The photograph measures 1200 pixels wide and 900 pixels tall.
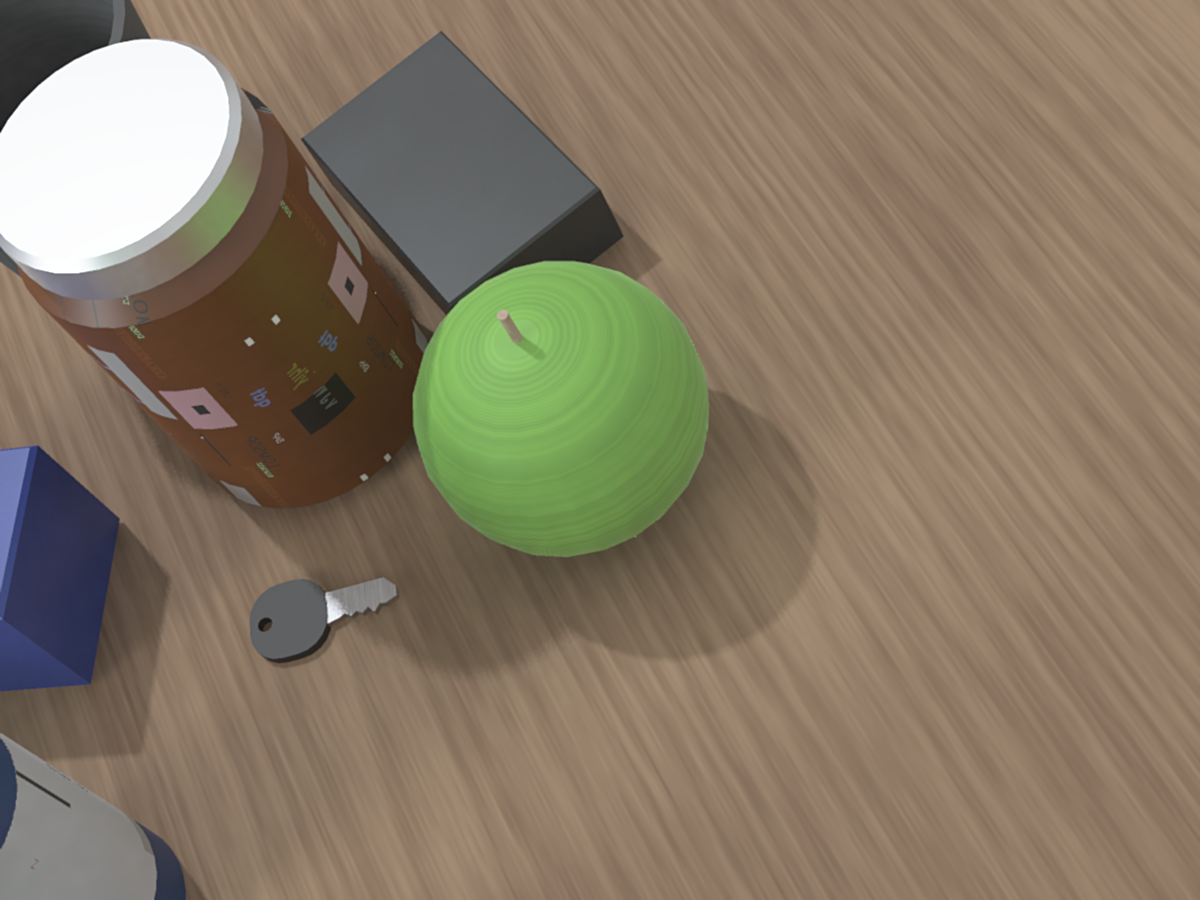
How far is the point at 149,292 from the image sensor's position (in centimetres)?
43.0

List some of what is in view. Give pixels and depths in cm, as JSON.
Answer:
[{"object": "box", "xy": [458, 176], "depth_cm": 52.2}]

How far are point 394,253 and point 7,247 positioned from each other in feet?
0.429

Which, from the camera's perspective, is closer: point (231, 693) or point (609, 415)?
point (609, 415)

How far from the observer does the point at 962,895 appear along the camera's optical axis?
1.371ft

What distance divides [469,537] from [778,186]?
0.123 metres

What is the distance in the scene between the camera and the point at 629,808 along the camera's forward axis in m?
0.449

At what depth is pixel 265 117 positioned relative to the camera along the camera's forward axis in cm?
44.9

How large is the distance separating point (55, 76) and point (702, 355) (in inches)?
6.67

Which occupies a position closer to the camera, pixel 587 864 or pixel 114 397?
pixel 587 864

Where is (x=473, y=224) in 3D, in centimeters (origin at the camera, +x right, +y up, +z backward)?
(-3.3, 5.8, -51.3)

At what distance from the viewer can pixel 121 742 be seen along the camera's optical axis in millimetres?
497

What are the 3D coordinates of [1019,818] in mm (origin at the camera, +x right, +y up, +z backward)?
(89, -78, -422)

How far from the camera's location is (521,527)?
1.467 feet

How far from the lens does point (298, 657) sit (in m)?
0.492

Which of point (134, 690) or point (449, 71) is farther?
point (449, 71)

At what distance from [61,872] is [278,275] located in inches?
5.41

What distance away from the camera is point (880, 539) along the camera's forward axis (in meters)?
0.463
